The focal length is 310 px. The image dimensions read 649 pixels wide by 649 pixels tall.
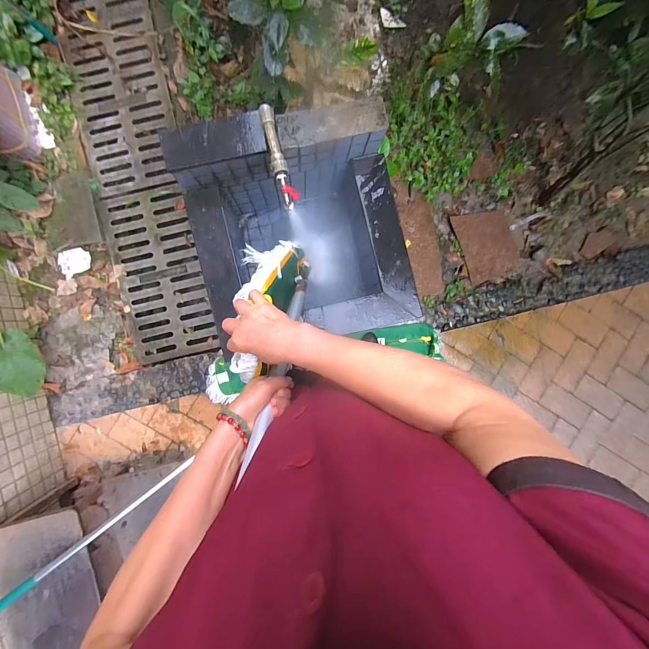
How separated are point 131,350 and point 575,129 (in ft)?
6.783

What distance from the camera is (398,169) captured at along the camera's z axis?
1.298 meters

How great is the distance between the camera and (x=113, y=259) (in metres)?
1.229

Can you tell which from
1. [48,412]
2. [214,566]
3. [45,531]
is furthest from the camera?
[48,412]

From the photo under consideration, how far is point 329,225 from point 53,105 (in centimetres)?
114.9

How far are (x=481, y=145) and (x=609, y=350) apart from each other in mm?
1051

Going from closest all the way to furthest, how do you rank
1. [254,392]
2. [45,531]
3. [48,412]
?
[254,392]
[45,531]
[48,412]

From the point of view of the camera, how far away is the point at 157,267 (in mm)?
1245

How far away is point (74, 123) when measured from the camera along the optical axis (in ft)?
3.989

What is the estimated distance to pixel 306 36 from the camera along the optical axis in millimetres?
792

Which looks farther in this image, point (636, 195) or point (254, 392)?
point (636, 195)

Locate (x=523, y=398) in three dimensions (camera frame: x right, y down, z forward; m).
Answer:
(0.855, 0.317, 1.349)

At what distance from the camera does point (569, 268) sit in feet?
4.556

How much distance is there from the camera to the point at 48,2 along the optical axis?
119.0 cm

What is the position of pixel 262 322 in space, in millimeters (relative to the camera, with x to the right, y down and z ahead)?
(-81, -3, 407)

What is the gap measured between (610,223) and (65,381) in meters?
2.388

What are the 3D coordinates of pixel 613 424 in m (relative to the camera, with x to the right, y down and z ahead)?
(1.250, 0.434, 1.360)

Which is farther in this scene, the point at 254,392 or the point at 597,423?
the point at 597,423

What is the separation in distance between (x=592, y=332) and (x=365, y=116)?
1.316m

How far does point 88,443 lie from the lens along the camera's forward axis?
3.990 feet

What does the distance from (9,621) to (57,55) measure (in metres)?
1.914

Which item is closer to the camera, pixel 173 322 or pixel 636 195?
pixel 173 322

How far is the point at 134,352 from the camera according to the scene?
4.111ft
